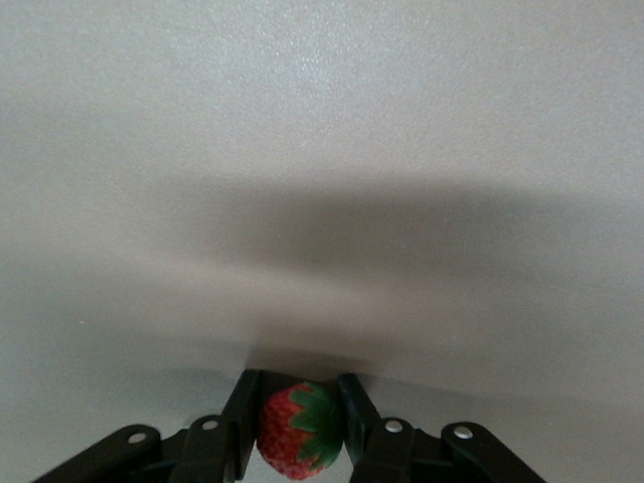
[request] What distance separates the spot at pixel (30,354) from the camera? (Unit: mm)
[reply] About 159mm.
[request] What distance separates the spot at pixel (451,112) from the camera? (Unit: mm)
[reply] About 123mm.
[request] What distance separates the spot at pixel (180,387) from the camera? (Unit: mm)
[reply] About 158mm.
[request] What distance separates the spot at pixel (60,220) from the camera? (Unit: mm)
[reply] About 142mm.
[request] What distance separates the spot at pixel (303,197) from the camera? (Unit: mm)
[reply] About 133mm.
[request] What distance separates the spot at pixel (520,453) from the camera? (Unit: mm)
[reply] About 155mm.
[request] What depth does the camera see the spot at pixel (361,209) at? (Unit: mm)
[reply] About 133mm.
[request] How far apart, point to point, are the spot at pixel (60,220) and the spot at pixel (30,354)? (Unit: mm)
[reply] About 61mm.
